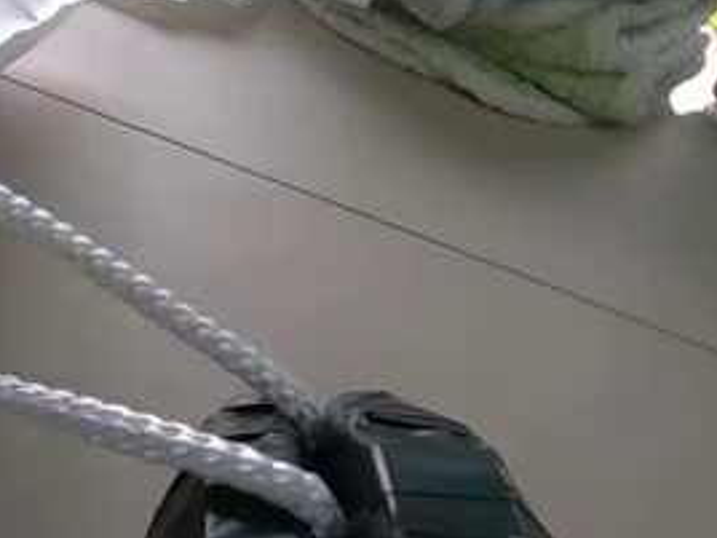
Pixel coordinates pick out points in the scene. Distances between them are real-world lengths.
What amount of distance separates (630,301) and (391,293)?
7.0 centimetres

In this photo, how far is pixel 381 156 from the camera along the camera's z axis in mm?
311

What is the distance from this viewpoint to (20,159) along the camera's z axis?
248mm

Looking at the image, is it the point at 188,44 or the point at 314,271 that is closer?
the point at 314,271

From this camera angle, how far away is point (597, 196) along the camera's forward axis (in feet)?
1.099

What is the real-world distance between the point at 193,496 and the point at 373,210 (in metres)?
0.212

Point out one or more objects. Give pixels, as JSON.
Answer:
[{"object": "cord", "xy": [84, 252]}]

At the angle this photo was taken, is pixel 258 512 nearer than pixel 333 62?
Yes

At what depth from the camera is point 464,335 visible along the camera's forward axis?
0.246 m

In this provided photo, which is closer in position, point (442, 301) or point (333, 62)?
point (442, 301)

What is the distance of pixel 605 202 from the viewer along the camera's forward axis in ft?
1.092

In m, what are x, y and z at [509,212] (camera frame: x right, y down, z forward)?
(0.041, -0.015, 0.306)

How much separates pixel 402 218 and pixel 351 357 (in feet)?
0.221

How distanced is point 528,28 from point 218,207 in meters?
0.145

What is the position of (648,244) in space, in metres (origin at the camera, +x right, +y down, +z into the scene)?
(0.082, -0.006, 0.317)

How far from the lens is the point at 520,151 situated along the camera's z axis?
345mm

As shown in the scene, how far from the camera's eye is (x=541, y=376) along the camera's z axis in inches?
9.53

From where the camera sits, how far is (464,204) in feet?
0.993
